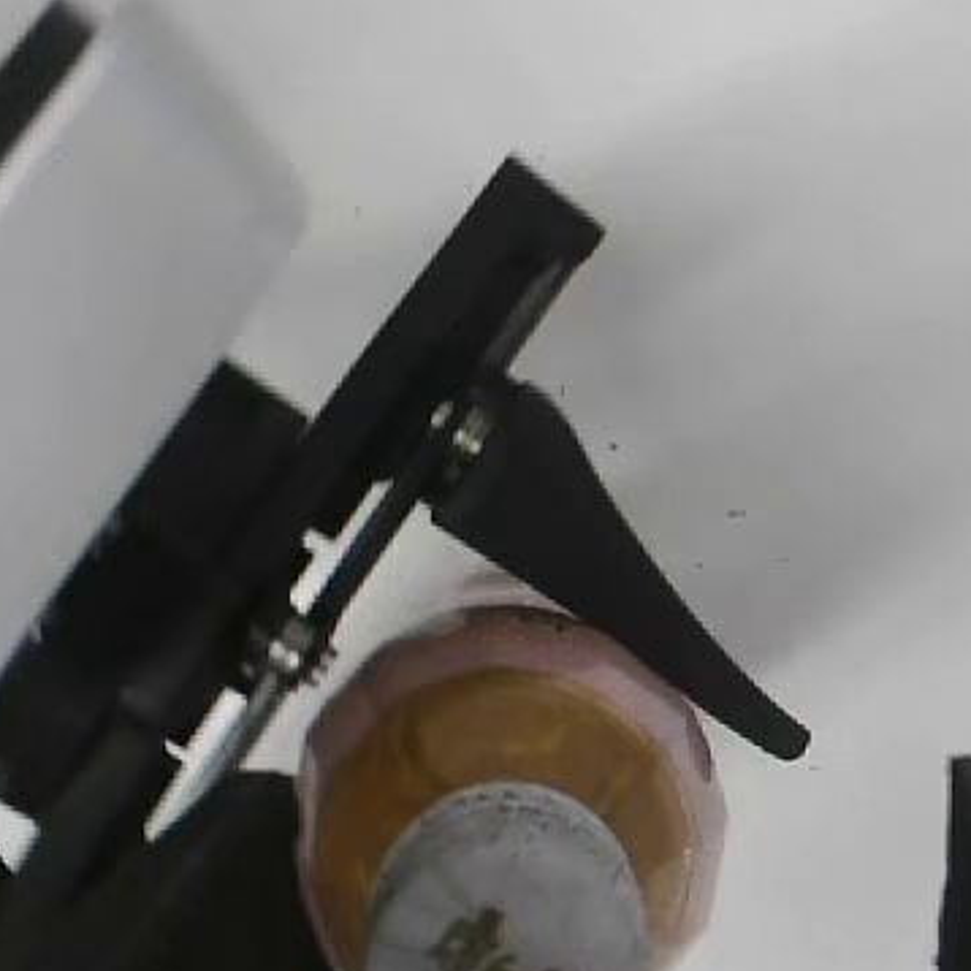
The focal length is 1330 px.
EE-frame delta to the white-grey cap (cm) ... 1.2 left, 1.5 down, 0.8 forward
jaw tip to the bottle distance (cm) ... 2.4
